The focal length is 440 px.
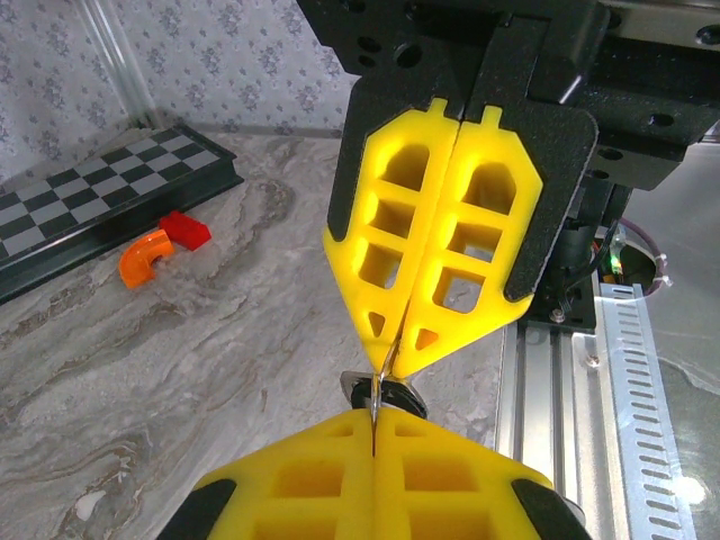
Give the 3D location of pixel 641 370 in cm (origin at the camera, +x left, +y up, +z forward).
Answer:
(-23.7, -8.6, 37.5)

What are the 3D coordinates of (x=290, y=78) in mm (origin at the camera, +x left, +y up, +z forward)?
(130, 335, 765)

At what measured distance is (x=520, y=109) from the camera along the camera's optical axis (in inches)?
3.43

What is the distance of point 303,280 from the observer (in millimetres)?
490

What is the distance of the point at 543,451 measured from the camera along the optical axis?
1.091 ft

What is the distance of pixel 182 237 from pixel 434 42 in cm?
50.9

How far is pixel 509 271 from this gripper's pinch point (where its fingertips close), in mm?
46

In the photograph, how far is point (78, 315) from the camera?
0.479 metres

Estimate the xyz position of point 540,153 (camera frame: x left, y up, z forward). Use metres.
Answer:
(-0.035, 0.023, 0.087)

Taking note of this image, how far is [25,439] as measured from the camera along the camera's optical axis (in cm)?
37.6

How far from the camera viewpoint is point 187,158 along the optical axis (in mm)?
635

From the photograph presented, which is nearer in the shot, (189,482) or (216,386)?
(189,482)

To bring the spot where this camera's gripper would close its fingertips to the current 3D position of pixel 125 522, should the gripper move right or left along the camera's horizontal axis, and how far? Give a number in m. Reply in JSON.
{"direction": "left", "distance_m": 0.178}

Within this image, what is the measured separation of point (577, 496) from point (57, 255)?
588 millimetres

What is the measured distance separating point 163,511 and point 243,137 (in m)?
0.601

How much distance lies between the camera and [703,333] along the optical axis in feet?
1.296

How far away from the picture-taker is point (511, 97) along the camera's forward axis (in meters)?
0.087

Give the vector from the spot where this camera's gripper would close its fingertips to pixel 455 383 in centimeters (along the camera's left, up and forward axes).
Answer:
(-7.6, -6.2, 28.8)

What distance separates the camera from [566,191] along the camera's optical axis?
8.7 cm

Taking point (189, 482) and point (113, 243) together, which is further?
point (113, 243)

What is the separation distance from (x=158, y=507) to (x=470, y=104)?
36.3 cm

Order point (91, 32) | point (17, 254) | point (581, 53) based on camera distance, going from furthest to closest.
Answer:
point (91, 32)
point (17, 254)
point (581, 53)

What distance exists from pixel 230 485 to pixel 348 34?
105 mm

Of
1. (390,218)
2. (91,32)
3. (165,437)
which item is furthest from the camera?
(91,32)

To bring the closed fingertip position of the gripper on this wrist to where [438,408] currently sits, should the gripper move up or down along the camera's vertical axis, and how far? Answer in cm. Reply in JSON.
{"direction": "down", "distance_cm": 8.0}

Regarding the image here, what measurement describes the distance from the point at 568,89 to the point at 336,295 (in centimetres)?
39.6
